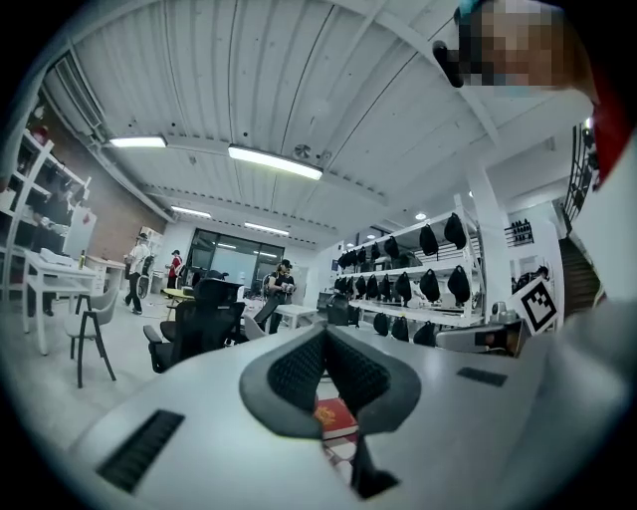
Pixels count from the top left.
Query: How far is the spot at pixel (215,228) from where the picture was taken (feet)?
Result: 13.4
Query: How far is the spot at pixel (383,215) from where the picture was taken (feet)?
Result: 10.1
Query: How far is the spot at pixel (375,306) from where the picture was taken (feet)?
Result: 5.4
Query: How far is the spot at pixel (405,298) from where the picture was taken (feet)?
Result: 4.1
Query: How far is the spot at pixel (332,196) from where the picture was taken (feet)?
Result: 9.1
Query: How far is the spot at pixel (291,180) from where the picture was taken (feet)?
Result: 8.0
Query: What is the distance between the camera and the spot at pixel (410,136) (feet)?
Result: 4.3
